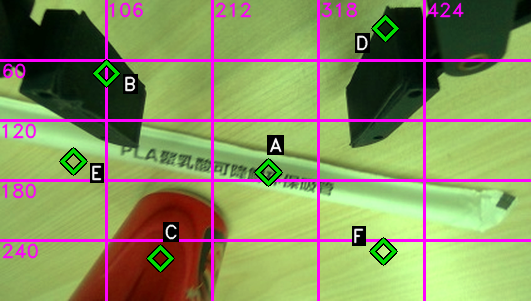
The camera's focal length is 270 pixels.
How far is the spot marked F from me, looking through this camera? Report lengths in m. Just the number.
0.16
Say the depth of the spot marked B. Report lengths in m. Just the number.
0.08
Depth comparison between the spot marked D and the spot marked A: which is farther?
spot marked A
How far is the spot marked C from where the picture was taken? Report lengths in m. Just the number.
0.12
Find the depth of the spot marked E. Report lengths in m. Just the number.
0.15
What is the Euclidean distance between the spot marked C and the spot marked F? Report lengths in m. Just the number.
0.13
